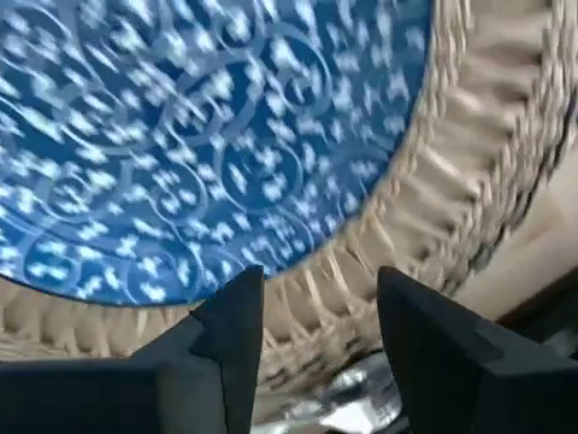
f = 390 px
Prompt: Can you measure the point at column 464, row 253 to the point at column 438, row 45? Report lengths in inches.
Response: 3.9 inches

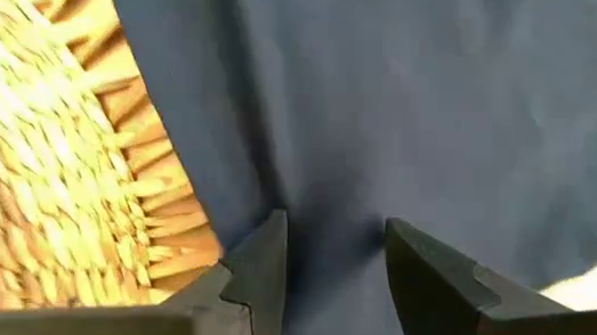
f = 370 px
Prompt: Can you measure the point at column 211, row 98 to the point at column 151, row 162? Report lengths in inches.
Response: 0.9 inches

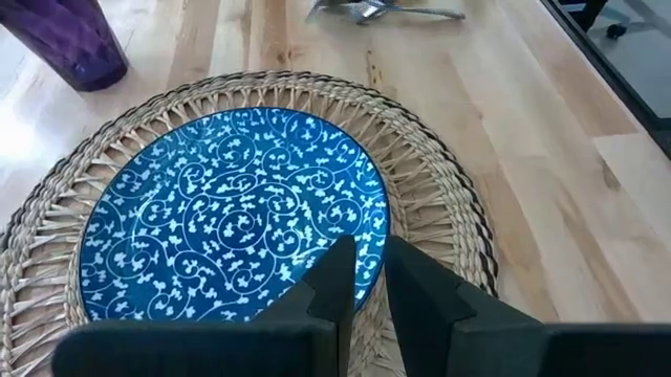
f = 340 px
Prompt: Can you measure the point at column 286, row 65 to the point at column 187, row 71? Report lengths in inches.
Response: 4.5 inches

